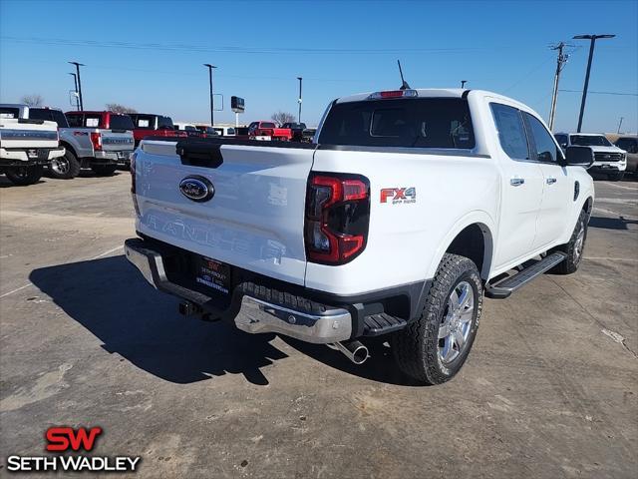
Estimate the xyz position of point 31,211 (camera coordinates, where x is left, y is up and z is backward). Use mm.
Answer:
(5739, 567, -9164)

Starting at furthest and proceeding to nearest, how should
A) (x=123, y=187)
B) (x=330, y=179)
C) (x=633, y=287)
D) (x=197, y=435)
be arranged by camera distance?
(x=123, y=187)
(x=633, y=287)
(x=197, y=435)
(x=330, y=179)

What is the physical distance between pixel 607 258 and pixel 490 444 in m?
5.48

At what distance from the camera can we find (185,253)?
122 inches

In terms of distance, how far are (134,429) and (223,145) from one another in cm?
169

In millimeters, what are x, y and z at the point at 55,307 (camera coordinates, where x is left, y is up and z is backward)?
(2490, -645, -4336)

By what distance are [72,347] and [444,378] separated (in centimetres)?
280

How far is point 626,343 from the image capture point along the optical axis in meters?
3.87

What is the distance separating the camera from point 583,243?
6035mm

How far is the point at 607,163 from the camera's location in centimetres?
2047

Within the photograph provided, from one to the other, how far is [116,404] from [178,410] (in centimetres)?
41

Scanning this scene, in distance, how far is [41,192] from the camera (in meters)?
11.8

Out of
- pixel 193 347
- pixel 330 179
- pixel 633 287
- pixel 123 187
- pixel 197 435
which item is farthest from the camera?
pixel 123 187

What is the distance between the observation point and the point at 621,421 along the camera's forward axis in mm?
2785

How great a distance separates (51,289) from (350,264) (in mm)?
3917

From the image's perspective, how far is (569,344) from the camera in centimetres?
383

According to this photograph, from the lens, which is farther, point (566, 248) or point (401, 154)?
point (566, 248)

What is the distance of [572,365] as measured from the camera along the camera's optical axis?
347cm

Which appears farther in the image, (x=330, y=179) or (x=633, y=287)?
(x=633, y=287)

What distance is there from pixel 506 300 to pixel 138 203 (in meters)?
3.76

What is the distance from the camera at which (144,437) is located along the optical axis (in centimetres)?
253

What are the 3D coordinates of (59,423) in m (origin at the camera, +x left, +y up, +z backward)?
(1.50, -1.07, -2.66)

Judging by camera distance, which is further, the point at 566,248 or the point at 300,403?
the point at 566,248
